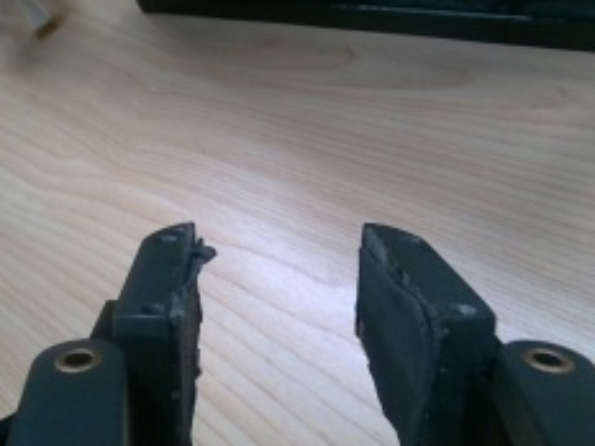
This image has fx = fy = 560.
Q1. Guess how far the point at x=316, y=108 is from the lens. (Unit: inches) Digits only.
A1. 9.2

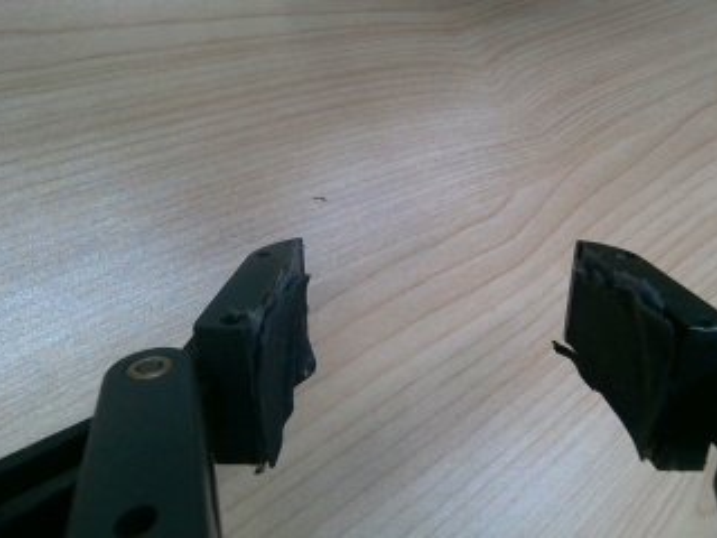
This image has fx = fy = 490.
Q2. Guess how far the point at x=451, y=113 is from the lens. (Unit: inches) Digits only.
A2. 6.5

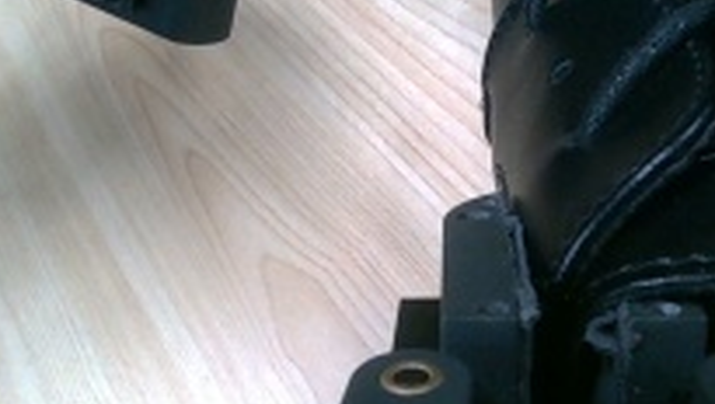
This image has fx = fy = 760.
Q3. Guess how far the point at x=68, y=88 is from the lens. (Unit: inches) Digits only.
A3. 13.4

